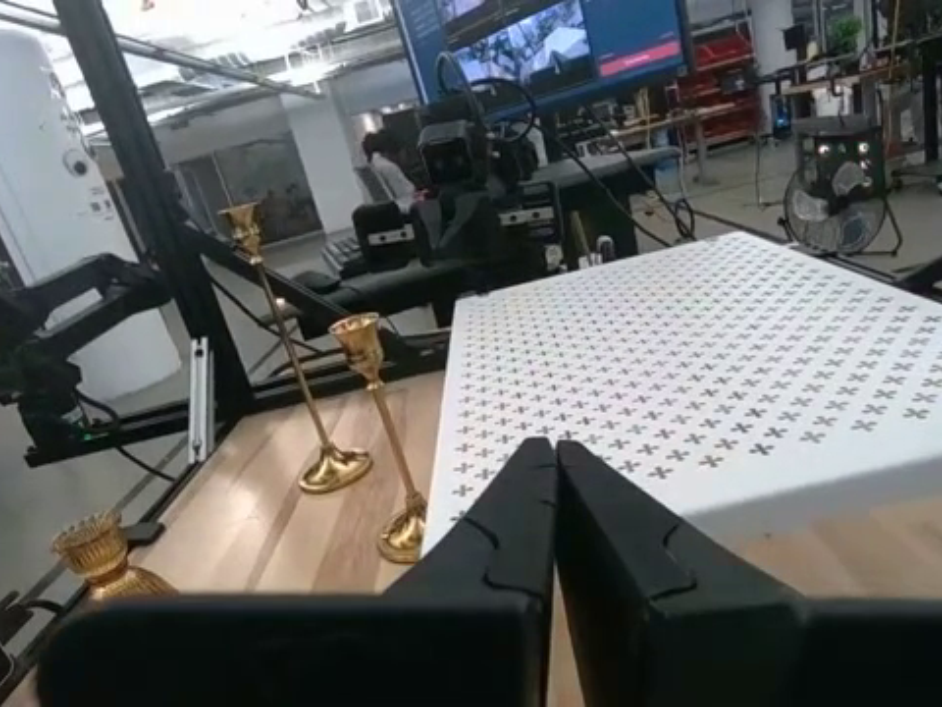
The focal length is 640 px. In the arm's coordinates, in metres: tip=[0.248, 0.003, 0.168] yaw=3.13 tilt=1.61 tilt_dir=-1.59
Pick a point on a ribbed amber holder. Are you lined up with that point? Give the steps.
Ribbed amber holder: pixel (89, 546)
Where the gripper would land if lowered vertically: (614, 702)
Offset right in the picture ≈ -0.276 m
Offset up in the picture ≈ 0.211 m
Picture right, in the arm's axes = (cos(yaw), sin(yaw)) = (cos(3.13), sin(3.13)) = (-1.000, 0.012)
Picture up, in the arm's axes = (-sin(yaw), cos(yaw)) = (-0.012, -1.000)
Move = offset right · picture right + offset up · picture up = -0.276 · (-1.000, 0.012) + 0.211 · (-0.012, -1.000) = (0.273, -0.214) m
Target = tip + move = (0.248, 0.003) + (0.273, -0.214) = (0.521, -0.211) m
Length of the move = √(0.273² + (-0.214)²) = 0.347 m
Lined up (within 0.02 m)? 0.347 ≥ 0.02, so no
